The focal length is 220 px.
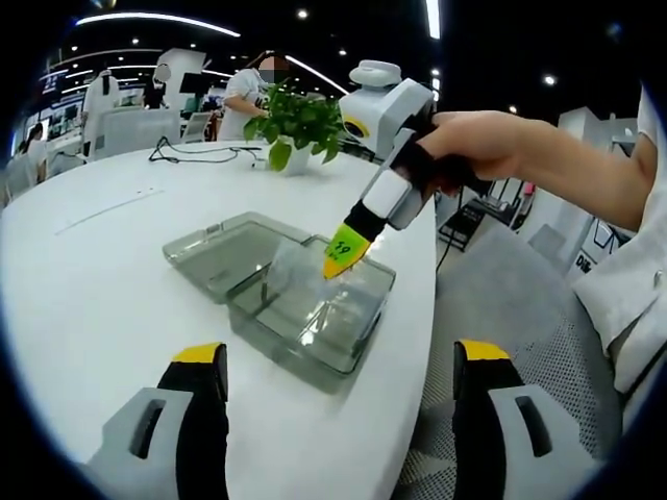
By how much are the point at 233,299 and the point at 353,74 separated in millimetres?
218

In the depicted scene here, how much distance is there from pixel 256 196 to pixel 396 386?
452 mm

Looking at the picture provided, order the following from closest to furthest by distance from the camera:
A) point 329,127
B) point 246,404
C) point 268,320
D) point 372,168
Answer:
point 246,404 < point 268,320 < point 329,127 < point 372,168

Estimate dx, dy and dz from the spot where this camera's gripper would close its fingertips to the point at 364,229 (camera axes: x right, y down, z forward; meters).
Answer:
(0.015, -0.072, 0.041)

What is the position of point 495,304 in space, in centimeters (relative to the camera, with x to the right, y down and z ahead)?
(20.4, 7.3, 22.5)

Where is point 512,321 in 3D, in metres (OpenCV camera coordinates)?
(0.202, 0.084, 0.185)

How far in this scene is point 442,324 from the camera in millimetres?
286

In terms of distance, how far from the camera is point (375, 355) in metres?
0.204

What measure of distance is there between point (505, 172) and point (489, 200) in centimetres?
360.0

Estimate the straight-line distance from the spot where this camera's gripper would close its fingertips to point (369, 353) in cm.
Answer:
10.6

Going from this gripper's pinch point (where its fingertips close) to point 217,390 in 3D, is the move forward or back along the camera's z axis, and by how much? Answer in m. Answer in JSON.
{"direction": "back", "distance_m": 0.054}

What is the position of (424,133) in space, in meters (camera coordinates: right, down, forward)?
(0.066, -0.088, 0.142)

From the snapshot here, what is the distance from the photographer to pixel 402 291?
0.317 meters

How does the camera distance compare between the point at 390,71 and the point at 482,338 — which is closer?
the point at 390,71

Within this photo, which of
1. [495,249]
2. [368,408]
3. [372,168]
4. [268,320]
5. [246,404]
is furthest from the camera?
[372,168]

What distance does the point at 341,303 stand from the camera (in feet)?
0.847

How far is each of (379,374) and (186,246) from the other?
0.256 meters

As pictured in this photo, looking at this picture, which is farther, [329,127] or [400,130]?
[329,127]

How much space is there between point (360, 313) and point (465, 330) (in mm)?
145

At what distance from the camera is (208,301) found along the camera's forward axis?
0.197m

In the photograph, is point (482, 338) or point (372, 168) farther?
point (372, 168)

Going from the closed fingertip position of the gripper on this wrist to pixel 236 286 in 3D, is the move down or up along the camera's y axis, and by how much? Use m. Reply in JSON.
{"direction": "up", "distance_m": 0.025}

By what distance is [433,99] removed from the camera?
0.147 metres

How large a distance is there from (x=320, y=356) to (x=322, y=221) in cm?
30.3

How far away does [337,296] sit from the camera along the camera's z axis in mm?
267

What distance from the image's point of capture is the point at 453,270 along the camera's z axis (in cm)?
36.1

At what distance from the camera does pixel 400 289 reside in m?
0.321
